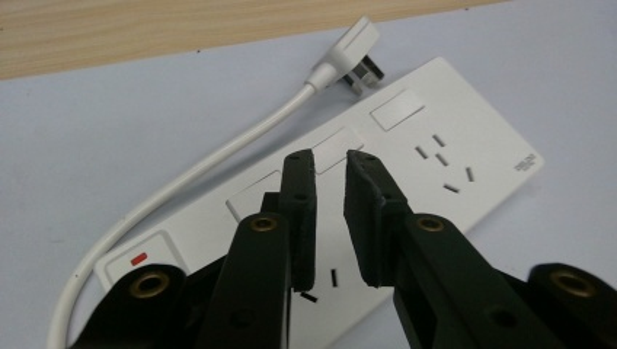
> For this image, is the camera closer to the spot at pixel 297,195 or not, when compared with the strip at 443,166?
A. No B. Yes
B
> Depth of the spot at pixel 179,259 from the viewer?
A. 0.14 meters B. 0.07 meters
A
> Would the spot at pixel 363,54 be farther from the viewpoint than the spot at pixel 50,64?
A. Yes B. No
B
